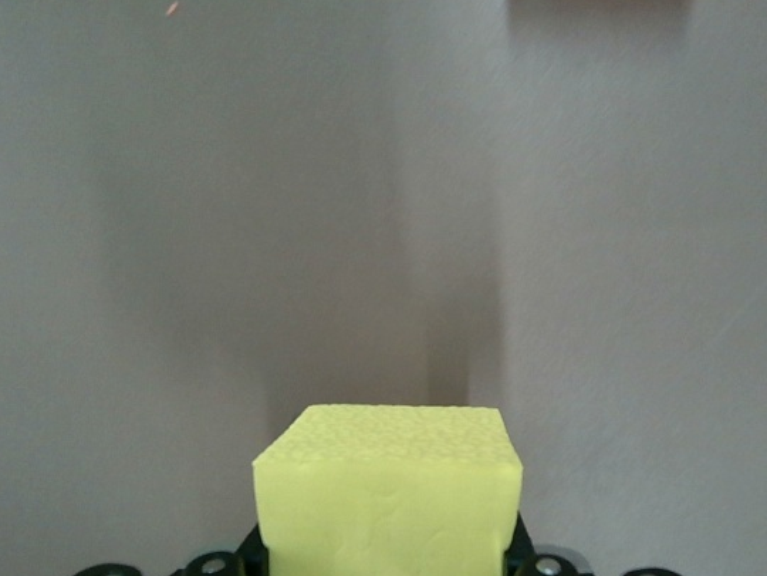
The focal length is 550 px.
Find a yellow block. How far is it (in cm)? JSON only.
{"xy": [387, 505], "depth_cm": 11.9}
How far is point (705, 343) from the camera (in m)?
0.20
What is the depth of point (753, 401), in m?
0.20
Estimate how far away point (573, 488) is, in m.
0.21
